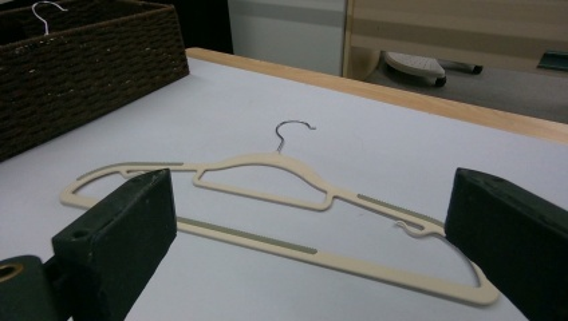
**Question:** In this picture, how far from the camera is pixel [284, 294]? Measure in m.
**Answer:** 0.220 m

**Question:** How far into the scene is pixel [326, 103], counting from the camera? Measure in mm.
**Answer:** 445 mm

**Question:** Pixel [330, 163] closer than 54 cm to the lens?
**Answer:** yes

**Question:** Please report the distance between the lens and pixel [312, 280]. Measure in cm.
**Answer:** 22.7 cm

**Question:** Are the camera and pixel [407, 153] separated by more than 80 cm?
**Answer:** no

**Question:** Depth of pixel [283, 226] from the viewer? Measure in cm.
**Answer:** 26.9 cm

